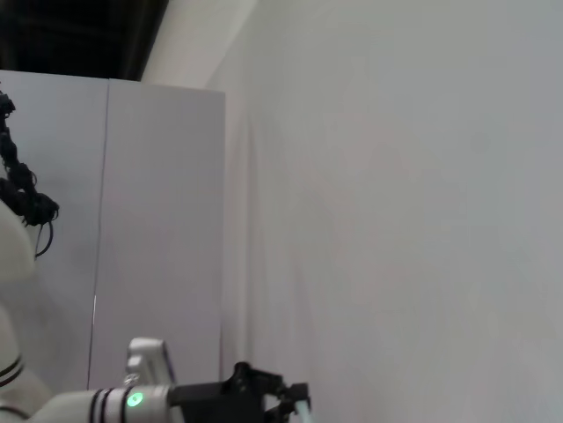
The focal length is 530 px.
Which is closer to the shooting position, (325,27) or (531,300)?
(531,300)

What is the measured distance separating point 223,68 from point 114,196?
2.115ft

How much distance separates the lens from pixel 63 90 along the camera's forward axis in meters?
1.653

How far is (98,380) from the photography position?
1542mm

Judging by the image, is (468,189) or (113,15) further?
(113,15)

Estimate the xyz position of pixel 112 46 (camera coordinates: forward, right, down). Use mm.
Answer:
(5073, -1656, -1570)

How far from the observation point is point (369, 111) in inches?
38.92

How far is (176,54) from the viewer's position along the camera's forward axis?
2763mm

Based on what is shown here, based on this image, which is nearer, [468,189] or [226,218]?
[468,189]

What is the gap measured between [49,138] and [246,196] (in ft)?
2.015

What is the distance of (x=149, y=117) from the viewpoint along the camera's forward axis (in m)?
1.713

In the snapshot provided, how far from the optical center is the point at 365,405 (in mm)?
955

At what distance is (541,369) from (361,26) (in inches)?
27.24

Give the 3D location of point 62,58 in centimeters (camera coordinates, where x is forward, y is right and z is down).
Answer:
(534.8, -224.2, -153.1)

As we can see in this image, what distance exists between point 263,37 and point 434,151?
90.1 centimetres

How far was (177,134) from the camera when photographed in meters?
1.728

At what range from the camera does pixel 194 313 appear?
165.9 centimetres
